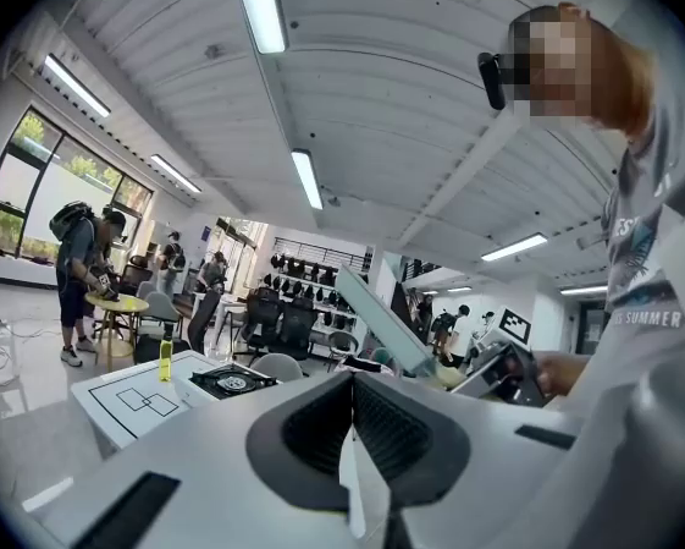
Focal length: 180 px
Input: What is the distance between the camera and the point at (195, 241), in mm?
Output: Maybe 4057 millimetres.
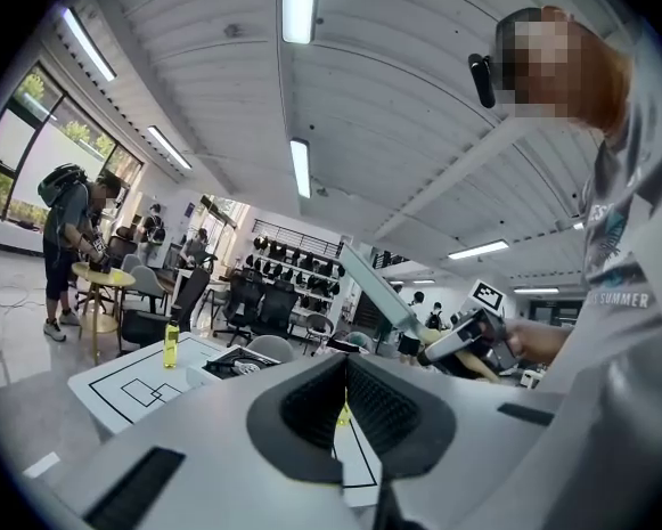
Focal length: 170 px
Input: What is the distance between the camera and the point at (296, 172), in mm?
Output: Maybe 2210 millimetres.
